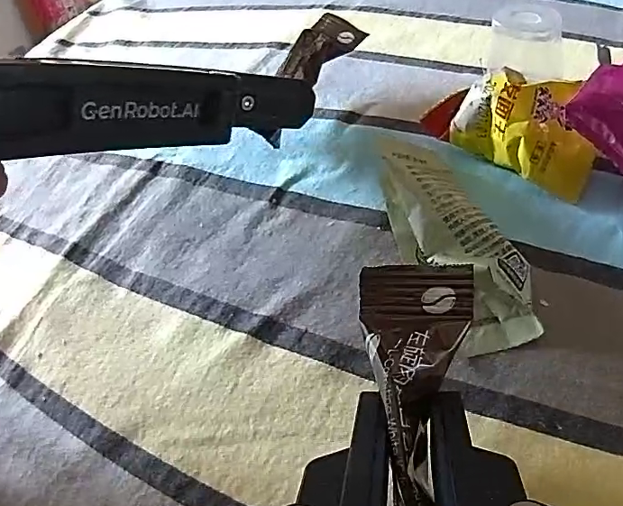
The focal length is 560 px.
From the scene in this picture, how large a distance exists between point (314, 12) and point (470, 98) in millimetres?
166

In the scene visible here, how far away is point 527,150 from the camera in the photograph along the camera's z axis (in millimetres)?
171

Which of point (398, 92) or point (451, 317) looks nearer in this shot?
point (451, 317)

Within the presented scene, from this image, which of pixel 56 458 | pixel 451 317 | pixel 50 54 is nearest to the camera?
pixel 451 317

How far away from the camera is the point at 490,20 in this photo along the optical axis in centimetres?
27.0

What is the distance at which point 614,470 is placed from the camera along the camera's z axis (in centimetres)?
11.0

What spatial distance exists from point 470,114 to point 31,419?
179 mm

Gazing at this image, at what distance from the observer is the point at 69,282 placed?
0.196 m

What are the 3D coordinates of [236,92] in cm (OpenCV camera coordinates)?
(-2.0, -4.1, 14.0)

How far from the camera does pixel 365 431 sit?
0.104 metres

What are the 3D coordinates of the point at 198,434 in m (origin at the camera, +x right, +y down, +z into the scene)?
(-0.032, 0.048, 0.143)

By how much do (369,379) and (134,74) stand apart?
9.5 centimetres

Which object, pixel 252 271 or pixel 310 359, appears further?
pixel 252 271

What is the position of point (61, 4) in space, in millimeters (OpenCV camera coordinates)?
(-706, -669, 1308)

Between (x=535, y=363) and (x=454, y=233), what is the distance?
0.044 metres

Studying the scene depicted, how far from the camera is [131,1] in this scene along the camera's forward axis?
1.367 feet

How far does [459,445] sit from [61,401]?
12.6cm

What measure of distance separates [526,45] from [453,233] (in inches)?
5.46

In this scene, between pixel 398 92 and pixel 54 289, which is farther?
pixel 398 92

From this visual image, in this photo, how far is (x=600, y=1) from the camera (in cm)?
27.0

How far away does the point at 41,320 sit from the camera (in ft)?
0.610

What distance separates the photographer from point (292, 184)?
205 mm

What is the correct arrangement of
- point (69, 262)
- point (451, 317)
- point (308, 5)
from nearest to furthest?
point (451, 317) < point (69, 262) < point (308, 5)
